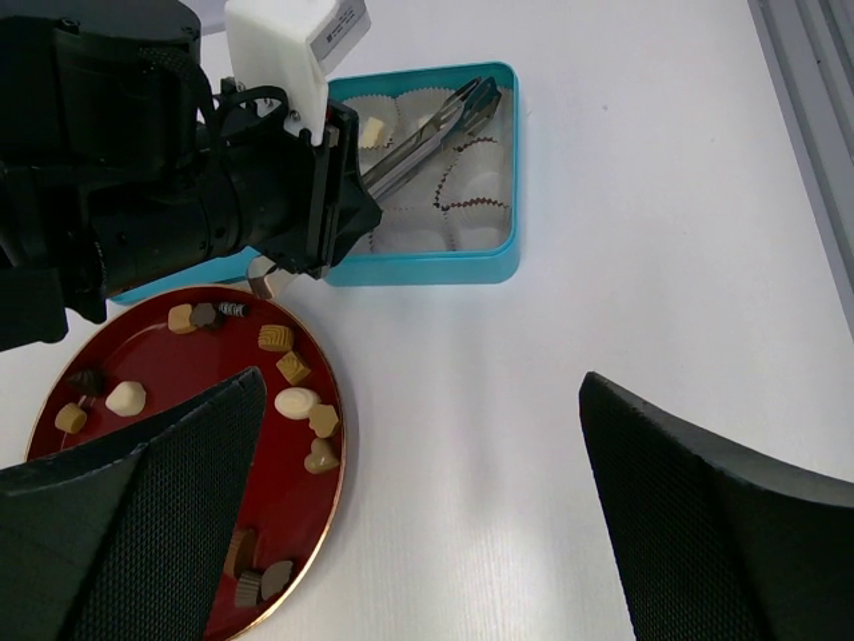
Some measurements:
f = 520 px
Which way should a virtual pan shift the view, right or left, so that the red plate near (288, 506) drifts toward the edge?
Right
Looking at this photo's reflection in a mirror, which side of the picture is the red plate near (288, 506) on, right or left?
Right
